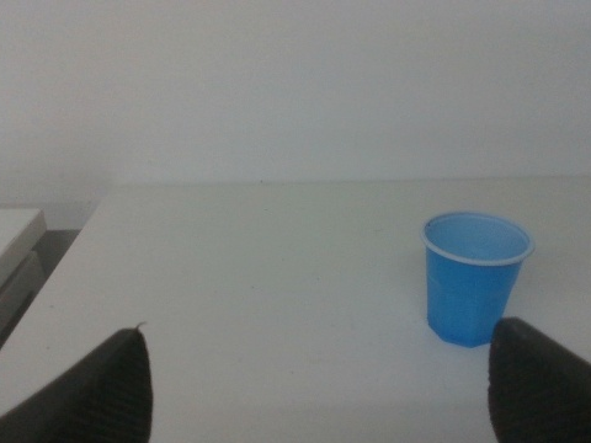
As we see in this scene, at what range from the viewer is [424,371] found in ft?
1.189

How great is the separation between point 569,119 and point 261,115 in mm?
342

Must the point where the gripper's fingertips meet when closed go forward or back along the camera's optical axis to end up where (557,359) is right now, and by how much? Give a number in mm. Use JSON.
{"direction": "back", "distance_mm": 25}

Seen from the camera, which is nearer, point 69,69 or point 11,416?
point 11,416

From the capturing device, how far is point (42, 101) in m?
0.600

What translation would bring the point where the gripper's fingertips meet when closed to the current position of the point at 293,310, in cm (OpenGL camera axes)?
(-0.8, -3.9, -30.5)

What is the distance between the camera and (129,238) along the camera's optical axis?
53.6cm

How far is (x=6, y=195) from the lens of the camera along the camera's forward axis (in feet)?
2.140

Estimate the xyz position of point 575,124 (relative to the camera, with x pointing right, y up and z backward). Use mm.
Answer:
(314, 108, -621)

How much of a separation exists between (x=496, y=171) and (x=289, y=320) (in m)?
0.359

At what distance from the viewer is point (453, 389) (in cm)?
34.7

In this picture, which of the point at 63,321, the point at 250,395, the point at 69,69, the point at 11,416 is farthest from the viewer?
the point at 69,69

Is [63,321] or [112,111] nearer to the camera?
[63,321]

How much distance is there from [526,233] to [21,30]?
51.0 cm

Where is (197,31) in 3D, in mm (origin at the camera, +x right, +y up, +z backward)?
(-98, 191, -566)

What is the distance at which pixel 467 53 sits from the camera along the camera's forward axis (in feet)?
1.902

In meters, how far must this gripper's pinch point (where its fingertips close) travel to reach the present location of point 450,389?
0.257

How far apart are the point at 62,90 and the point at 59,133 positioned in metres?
0.049

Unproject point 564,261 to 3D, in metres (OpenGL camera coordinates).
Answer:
(0.233, -0.035, -0.479)

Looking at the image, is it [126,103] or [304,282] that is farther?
[126,103]

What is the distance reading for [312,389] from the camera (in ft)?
1.151

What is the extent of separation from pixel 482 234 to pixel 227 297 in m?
0.199

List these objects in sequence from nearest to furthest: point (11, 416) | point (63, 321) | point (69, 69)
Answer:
1. point (11, 416)
2. point (63, 321)
3. point (69, 69)

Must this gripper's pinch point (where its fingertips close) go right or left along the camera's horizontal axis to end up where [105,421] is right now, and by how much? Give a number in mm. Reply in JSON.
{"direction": "left", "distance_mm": 38}

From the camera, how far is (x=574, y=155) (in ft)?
2.096

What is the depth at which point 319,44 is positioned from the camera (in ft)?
1.878

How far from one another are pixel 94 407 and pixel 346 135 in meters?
0.550
